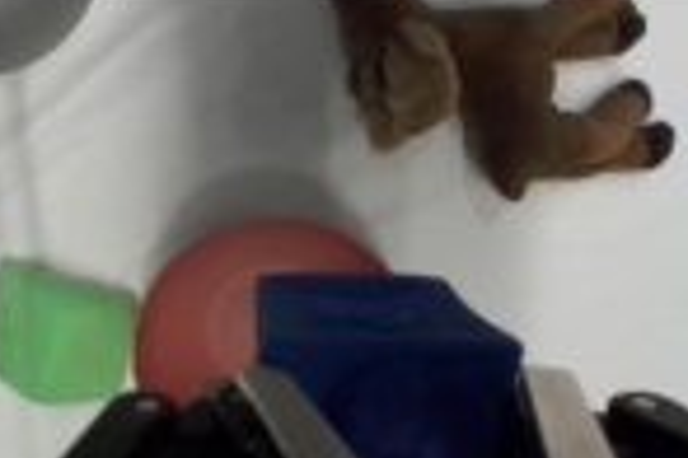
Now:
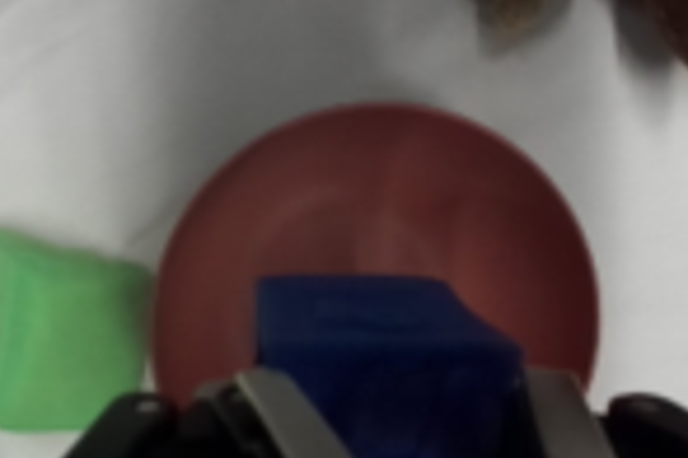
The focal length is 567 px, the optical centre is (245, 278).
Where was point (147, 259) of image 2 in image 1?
[134, 288]
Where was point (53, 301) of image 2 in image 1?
[71, 322]
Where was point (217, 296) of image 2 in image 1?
[179, 321]
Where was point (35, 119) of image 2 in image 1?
[59, 190]
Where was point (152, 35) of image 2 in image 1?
[142, 137]
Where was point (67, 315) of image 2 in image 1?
[80, 331]
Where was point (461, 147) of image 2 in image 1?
[338, 238]
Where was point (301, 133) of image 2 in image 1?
[234, 228]
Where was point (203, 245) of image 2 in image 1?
[170, 291]
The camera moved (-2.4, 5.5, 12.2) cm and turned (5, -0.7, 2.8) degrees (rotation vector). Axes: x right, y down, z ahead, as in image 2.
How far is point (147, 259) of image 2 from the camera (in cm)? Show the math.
Same point in image 1: (134, 288)
Lens distortion: small
Corrected for the turn = (134, 288) rotated by (-5, 0.7, -2.8) degrees = (142, 343)
Shift in y = 343 - 259 = 84 px
Pixels from centre = 343 - 278 = 65 px
Depth = (focal length * move down - pixels from centre * move ahead) / shift = (567 * 5.5 - 65 * 12.2) / 84 = (3118.5 - 793) / 84 = 2325.5 / 84 = 27.7 cm
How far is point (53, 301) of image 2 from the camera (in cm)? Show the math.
Same point in image 1: (71, 322)
Lens distortion: small
Corrected for the turn = (71, 322) rotated by (-5, 0.7, -2.8) degrees = (80, 380)
Shift in y = 380 - 301 = 79 px
Pixels from centre = 380 - 278 = 102 px
Depth = (focal length * move down - pixels from centre * move ahead) / shift = (567 * 5.5 - 102 * 12.2) / 79 = (3118.5 - 1244.4) / 79 = 1874.1 / 79 = 23.7 cm
